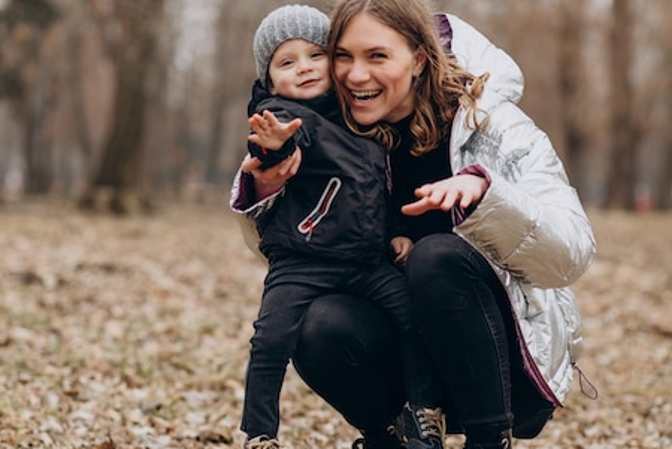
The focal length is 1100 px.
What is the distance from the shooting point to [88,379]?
5.80m

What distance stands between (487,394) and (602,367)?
4272 mm

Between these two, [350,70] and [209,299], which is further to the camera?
[209,299]

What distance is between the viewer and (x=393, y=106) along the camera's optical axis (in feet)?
11.7

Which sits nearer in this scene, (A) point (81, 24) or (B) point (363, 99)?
(B) point (363, 99)

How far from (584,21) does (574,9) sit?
61 cm

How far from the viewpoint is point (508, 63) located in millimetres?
3643

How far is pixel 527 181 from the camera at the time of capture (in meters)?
3.36

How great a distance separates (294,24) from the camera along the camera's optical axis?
139 inches

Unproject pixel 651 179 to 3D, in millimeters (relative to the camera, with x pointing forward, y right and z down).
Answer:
(57830, 16380, -2326)

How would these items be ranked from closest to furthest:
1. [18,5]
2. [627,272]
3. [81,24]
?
[627,272]
[18,5]
[81,24]

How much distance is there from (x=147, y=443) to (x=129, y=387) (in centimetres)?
108

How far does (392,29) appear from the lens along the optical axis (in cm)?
351

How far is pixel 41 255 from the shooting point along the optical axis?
9897mm

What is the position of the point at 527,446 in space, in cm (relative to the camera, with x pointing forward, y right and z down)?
(530, 92, 106)

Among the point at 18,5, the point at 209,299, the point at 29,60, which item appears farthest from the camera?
the point at 29,60

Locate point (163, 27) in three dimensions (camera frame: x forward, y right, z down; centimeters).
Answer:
(1674, -263, -301)

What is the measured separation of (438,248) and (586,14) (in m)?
25.5

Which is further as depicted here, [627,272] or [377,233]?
[627,272]

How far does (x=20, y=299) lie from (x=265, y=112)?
4955mm

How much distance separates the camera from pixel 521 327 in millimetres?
3382

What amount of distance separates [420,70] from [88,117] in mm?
34301

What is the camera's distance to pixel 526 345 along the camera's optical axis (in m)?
3.39
